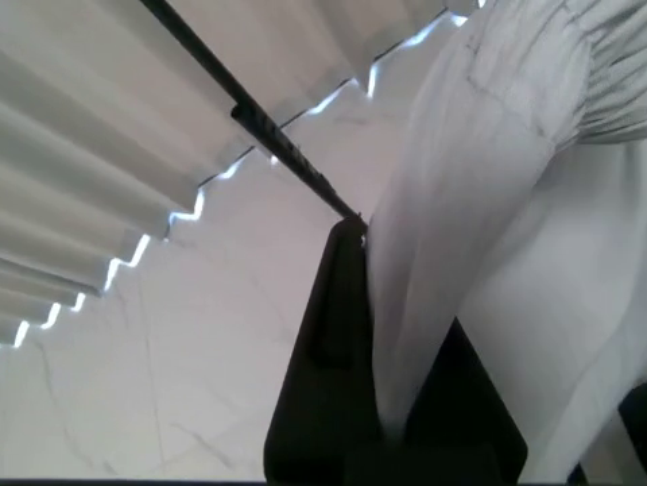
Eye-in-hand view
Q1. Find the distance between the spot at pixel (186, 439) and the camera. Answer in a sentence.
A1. The spot at pixel (186, 439) is at a depth of 135.5 centimeters.

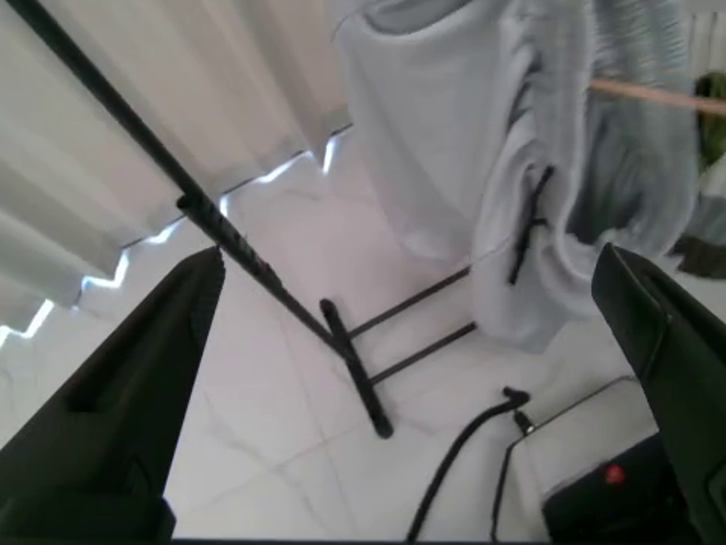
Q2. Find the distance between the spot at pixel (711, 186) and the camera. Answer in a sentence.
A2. The spot at pixel (711, 186) is at a depth of 90.3 centimeters.

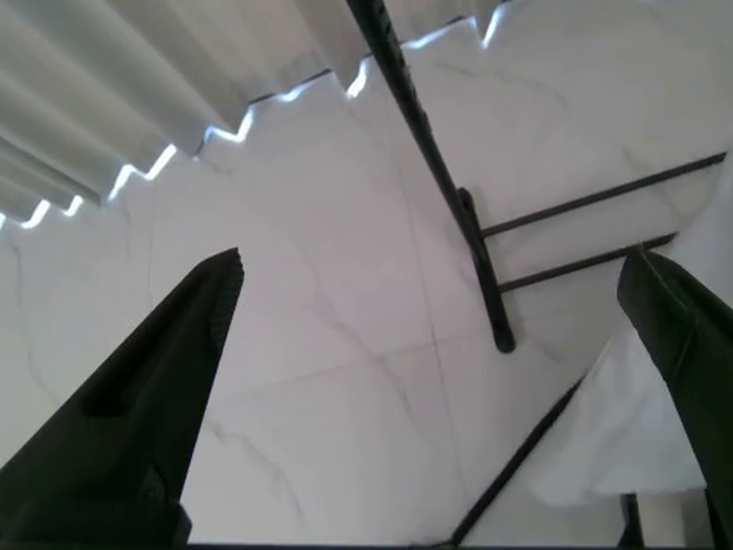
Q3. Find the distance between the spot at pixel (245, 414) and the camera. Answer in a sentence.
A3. The spot at pixel (245, 414) is at a depth of 122.4 centimeters.

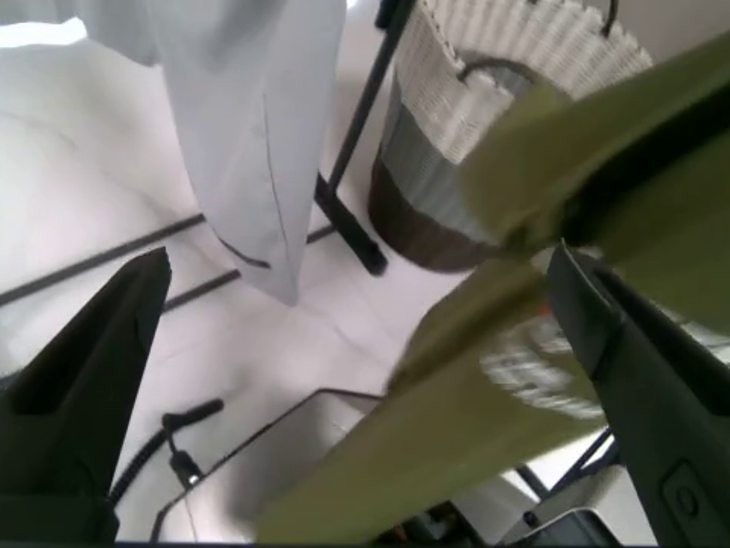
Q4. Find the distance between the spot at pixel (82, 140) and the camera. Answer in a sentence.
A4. The spot at pixel (82, 140) is at a depth of 101.4 centimeters.

